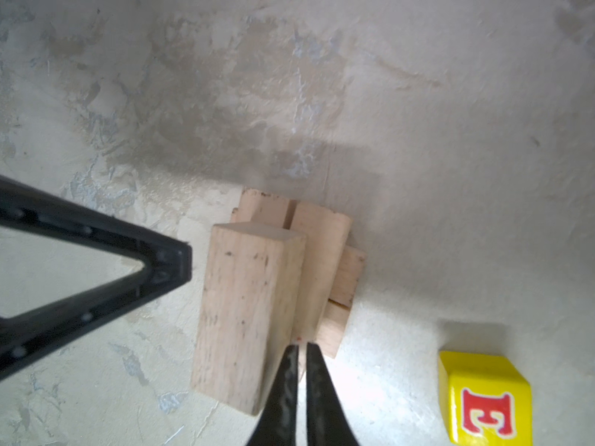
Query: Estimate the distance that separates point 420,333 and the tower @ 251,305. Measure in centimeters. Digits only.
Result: 9.0
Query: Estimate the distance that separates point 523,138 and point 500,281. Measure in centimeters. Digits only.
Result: 6.1
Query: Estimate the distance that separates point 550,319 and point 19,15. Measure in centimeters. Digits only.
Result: 41.4
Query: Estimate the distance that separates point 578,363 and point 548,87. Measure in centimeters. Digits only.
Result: 11.2
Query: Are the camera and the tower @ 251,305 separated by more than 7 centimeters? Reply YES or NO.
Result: YES
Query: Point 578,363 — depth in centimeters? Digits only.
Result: 10.7
